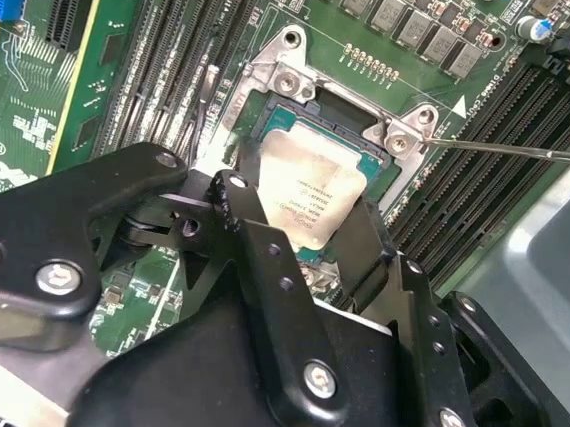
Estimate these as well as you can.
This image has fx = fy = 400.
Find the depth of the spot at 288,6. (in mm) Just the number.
129
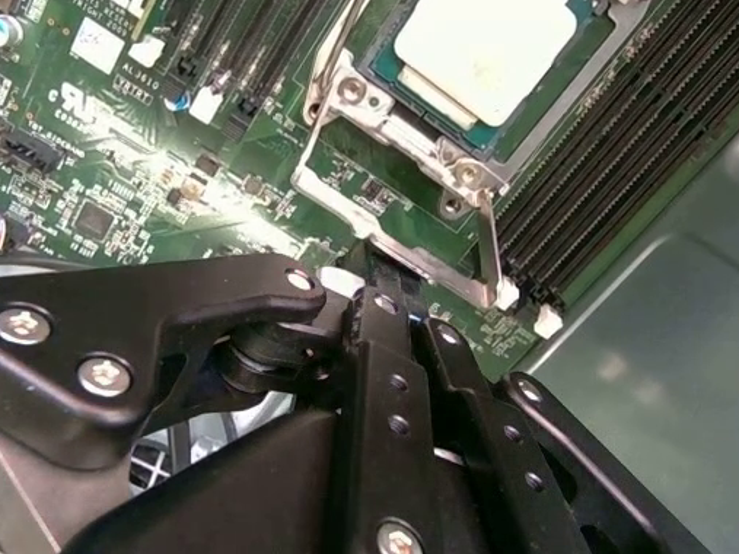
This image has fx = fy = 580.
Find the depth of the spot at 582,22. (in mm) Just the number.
177
